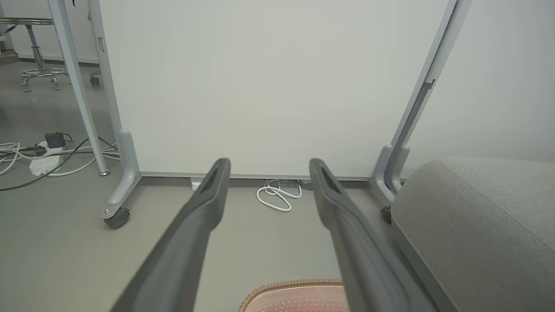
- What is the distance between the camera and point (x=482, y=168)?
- around 48.2 centimeters
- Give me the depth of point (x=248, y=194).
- around 81.6 centimeters
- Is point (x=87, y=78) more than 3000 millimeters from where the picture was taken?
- no
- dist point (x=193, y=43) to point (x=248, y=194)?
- around 53.9 centimeters
